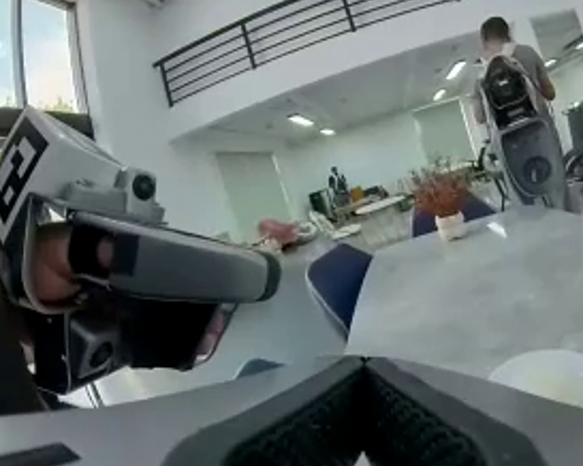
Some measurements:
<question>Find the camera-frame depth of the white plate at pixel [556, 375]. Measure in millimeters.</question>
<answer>302 mm</answer>
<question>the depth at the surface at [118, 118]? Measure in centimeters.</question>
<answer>422.8 cm</answer>
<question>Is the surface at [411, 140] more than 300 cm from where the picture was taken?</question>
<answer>yes</answer>
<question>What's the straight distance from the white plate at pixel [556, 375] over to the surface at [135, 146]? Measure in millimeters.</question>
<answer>5060 mm</answer>
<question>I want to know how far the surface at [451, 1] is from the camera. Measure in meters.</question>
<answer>3.281 m</answer>
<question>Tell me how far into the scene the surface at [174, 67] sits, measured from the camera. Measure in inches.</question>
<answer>188.9 in</answer>
